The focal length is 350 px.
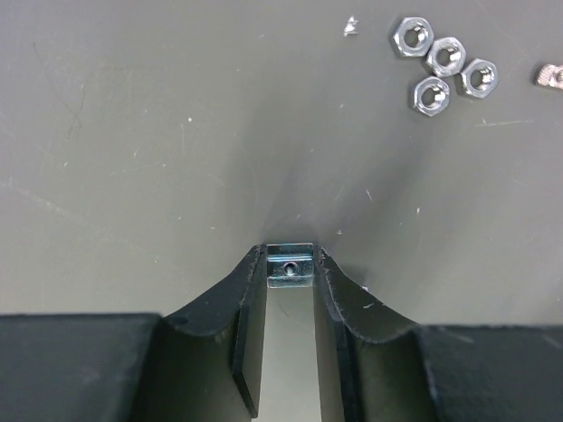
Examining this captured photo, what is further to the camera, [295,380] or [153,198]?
[295,380]

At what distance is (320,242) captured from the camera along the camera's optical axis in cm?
15.1

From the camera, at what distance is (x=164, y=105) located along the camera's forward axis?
13.5cm

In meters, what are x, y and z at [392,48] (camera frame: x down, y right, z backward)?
(-0.061, 0.042, -0.132)

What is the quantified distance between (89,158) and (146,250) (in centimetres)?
4.3

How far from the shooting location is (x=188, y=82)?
0.438ft

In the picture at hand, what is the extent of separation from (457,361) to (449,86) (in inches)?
5.18

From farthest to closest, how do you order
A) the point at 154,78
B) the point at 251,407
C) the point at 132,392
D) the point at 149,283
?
the point at 149,283 > the point at 154,78 > the point at 251,407 > the point at 132,392

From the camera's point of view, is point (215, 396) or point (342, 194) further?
point (342, 194)

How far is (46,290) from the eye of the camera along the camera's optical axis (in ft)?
0.51

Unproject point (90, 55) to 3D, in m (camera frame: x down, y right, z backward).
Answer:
(-0.058, -0.071, -0.130)

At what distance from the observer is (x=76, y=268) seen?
15.2 cm

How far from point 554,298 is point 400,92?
0.12 m

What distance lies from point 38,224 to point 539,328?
0.554 ft

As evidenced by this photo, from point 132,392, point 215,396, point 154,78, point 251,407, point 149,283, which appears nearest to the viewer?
point 132,392

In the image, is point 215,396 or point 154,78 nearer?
point 215,396

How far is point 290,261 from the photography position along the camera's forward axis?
147mm

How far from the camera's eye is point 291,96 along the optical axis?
0.14m

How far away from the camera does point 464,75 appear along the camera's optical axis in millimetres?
132

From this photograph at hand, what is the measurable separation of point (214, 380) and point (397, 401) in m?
0.03

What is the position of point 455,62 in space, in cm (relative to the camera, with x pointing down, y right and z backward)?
(-5.6, 6.6, -13.1)

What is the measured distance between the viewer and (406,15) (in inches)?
5.07

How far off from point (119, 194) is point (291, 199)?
7.0 cm
